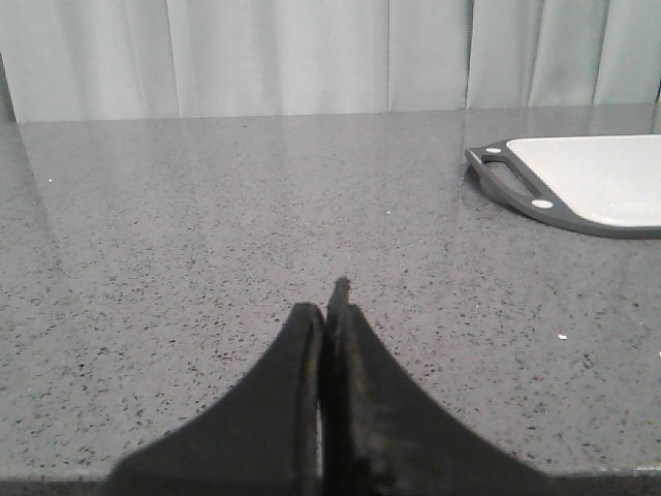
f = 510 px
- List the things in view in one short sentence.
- A white board with a dark grey border and handle lies on a speckled grey countertop in front of a pale grooved panel, with dark gripper fingers at the bottom.
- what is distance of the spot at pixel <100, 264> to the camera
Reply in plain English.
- The distance from the camera to the spot at pixel <100, 264> comes out to 34.4 cm.
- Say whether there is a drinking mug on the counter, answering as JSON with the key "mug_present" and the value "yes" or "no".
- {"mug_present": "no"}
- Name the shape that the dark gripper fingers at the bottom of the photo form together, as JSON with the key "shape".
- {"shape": "triangular, tapering to a point at the top"}
